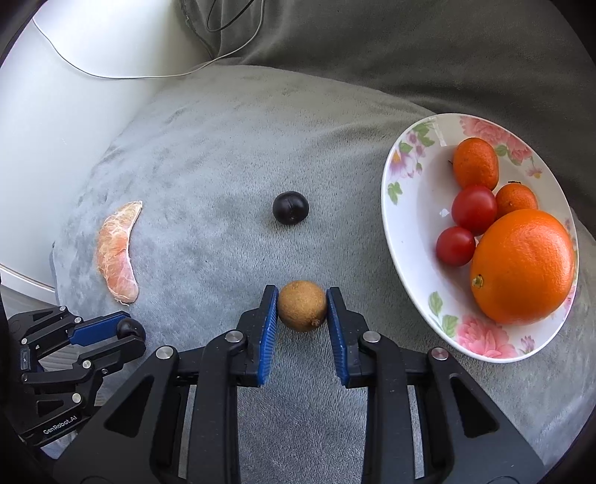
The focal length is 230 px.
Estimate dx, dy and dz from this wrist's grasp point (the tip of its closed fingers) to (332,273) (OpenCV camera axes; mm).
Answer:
(19, -14, 8)

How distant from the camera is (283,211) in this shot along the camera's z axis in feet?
0.47

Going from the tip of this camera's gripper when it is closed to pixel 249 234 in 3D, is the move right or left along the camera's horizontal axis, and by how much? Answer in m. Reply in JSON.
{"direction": "left", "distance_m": 0.036}

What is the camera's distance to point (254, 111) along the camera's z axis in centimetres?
21.4

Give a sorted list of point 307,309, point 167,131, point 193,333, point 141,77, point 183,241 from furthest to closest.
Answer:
point 141,77, point 167,131, point 183,241, point 193,333, point 307,309

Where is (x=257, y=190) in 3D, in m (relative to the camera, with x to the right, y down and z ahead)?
(-0.032, -0.034, 0.172)

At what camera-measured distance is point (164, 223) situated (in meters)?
0.18

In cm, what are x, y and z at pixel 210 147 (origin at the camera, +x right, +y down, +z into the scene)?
(-8.9, -8.8, 20.6)

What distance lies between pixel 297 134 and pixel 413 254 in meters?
0.14

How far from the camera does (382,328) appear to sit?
0.389ft

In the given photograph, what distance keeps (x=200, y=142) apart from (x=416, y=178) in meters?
0.21

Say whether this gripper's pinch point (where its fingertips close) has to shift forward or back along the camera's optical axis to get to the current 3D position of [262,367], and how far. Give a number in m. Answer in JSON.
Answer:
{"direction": "back", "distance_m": 0.060}

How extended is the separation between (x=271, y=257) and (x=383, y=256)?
7.1 centimetres

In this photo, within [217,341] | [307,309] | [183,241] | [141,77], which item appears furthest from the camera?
[141,77]

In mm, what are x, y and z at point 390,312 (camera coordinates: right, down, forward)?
(53, 45, 121)

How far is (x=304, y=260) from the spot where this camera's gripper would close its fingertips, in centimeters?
2.6

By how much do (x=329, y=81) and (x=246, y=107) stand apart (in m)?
0.10

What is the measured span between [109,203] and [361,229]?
0.29 metres

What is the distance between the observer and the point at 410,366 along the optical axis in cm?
6.5

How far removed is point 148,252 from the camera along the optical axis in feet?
0.56

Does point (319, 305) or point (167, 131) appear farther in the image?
point (167, 131)

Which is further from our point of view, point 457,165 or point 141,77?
point 141,77

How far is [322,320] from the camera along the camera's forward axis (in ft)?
0.37

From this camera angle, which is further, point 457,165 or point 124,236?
point 124,236

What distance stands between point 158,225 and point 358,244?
0.560 ft

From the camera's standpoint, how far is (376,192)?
15.3 centimetres

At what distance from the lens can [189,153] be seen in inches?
8.28
